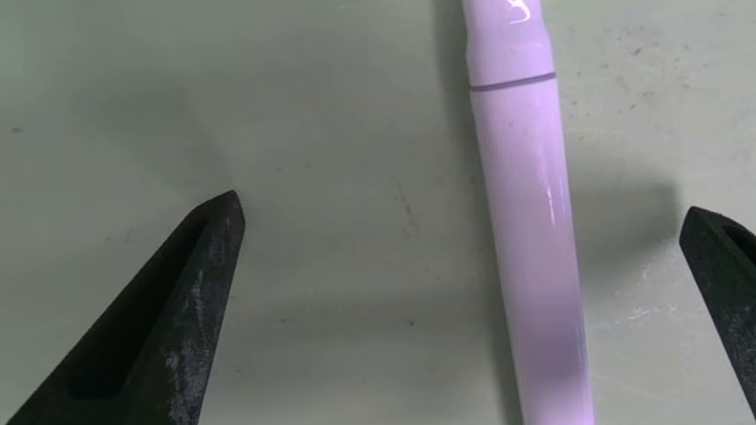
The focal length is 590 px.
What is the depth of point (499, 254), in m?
0.12
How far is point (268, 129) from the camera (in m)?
0.12
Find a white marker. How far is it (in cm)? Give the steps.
Position in the image: (529, 273)
Edge pixels: (493, 233), (572, 224)
Size in the image = √((572 - 493)² + (233 - 224)²) = 80 px
True size ≈ 1.5 cm
Depth = focal length · true size / size in the image = 590 · 1.5 / 80 = 11.1 cm
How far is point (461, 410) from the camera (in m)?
0.14
